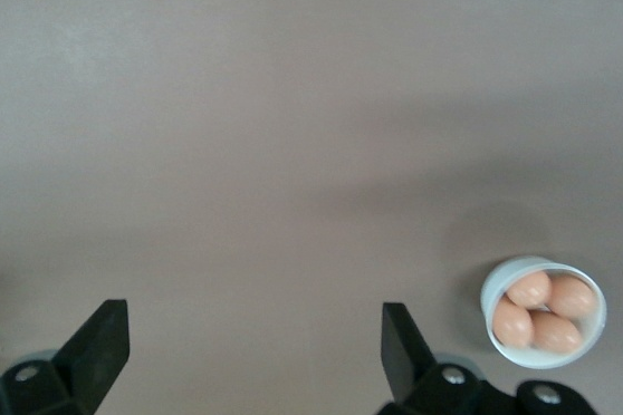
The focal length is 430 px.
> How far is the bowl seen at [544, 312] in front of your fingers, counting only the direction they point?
Roughly 27.3 centimeters.
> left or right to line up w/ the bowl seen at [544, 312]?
Right.
